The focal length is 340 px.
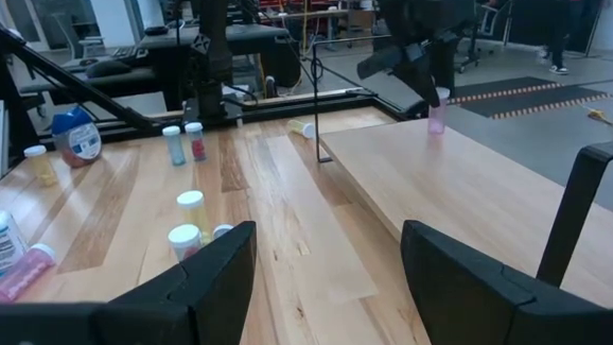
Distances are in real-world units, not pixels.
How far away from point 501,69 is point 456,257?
535.3 cm

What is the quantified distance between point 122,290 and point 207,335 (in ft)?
1.025

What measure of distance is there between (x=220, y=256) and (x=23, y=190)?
61.3 centimetres

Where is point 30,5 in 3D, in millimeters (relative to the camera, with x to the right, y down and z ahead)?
(-3090, -1861, 3732)

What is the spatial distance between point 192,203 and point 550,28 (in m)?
5.940

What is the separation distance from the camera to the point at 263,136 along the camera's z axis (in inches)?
26.58

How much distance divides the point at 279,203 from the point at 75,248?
0.244 meters

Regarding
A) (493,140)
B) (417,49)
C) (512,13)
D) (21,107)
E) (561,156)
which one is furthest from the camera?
(512,13)

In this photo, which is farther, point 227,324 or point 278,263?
point 278,263

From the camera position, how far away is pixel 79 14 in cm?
392.3

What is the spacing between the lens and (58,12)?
385.0cm

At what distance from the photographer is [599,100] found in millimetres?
3410

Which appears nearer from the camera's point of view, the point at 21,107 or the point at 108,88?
the point at 21,107

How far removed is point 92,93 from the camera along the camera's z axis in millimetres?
648

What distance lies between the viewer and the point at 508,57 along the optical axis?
5003 millimetres

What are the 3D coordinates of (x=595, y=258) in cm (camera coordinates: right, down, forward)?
(22.3, 6.6, 26.5)

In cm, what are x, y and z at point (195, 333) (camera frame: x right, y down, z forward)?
(-2.0, 2.9, 6.0)

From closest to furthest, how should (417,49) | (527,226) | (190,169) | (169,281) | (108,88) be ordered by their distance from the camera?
(169,281)
(527,226)
(417,49)
(190,169)
(108,88)

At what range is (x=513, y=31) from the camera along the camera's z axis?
16.147 ft

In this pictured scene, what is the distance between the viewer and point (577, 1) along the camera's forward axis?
14.809 feet

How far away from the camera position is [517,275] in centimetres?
6.8

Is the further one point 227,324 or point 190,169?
point 190,169

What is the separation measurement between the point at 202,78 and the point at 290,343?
1.821 ft
